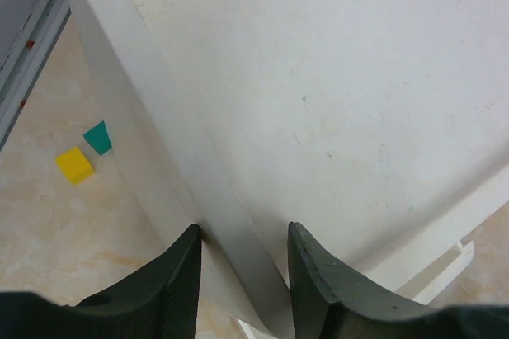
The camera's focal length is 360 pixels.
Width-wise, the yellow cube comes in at 2.5 centimetres.
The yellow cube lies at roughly 34.4 centimetres from the camera.
